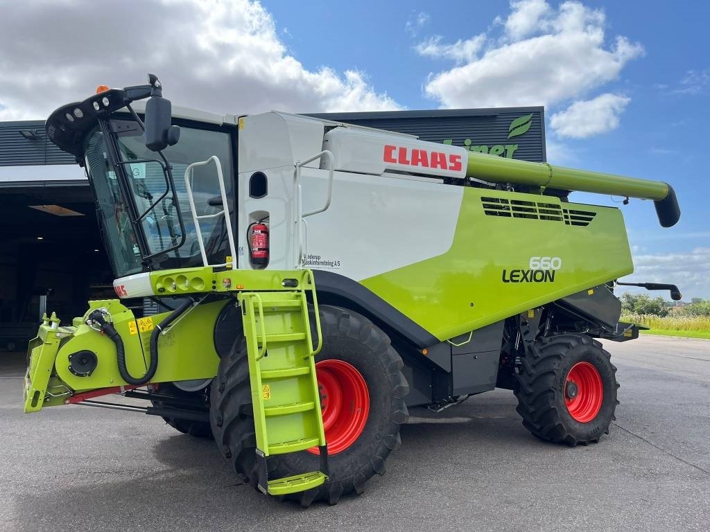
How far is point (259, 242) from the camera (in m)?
3.846
